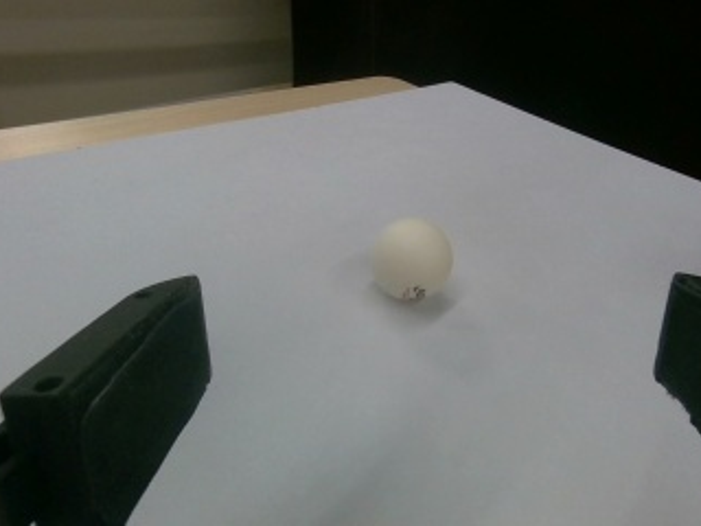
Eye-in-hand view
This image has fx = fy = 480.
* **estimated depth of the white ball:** 21.6 centimetres
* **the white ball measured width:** 3.7 centimetres
